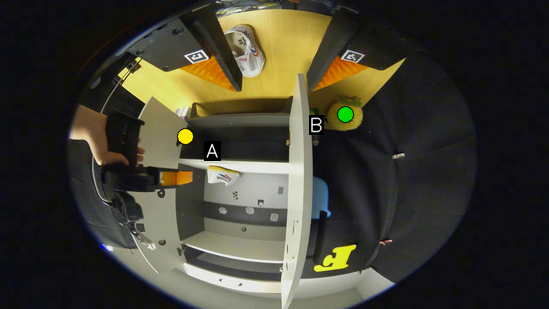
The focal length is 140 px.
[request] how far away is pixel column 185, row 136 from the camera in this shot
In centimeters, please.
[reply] 51.5 cm
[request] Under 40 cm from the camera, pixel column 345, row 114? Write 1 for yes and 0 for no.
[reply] 0
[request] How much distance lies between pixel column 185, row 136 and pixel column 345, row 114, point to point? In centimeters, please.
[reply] 72.2 cm
